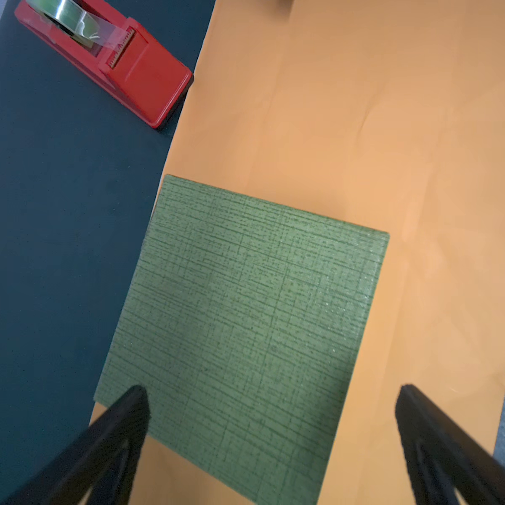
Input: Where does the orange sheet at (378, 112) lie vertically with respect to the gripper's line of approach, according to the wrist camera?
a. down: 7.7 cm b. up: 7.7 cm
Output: b. up: 7.7 cm
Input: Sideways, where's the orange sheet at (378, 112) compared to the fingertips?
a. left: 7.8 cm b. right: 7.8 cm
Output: b. right: 7.8 cm
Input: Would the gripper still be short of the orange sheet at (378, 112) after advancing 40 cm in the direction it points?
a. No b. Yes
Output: a. No
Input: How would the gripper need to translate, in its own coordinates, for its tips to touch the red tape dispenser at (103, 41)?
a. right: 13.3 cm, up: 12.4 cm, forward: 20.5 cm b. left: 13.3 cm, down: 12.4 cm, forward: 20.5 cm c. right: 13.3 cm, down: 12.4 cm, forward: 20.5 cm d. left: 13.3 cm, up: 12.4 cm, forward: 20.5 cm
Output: d. left: 13.3 cm, up: 12.4 cm, forward: 20.5 cm
